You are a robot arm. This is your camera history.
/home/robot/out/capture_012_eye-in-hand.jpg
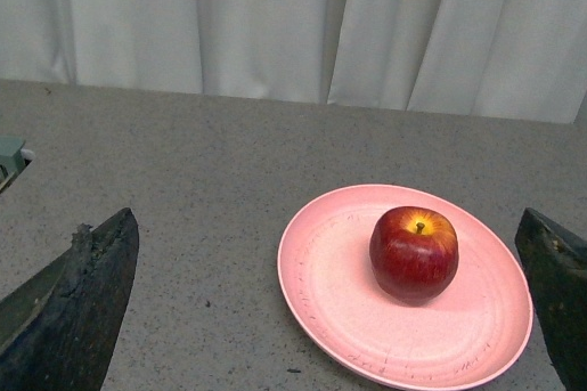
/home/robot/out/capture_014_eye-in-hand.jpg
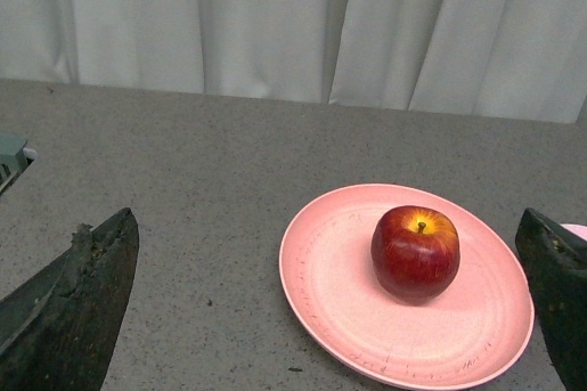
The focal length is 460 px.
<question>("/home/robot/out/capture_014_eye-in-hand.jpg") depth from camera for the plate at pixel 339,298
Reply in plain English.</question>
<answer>Roughly 41.4 cm from the viewpoint.</answer>
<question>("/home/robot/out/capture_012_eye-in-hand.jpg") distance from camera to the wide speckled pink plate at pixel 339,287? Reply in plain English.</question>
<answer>Close to 42.3 cm.</answer>
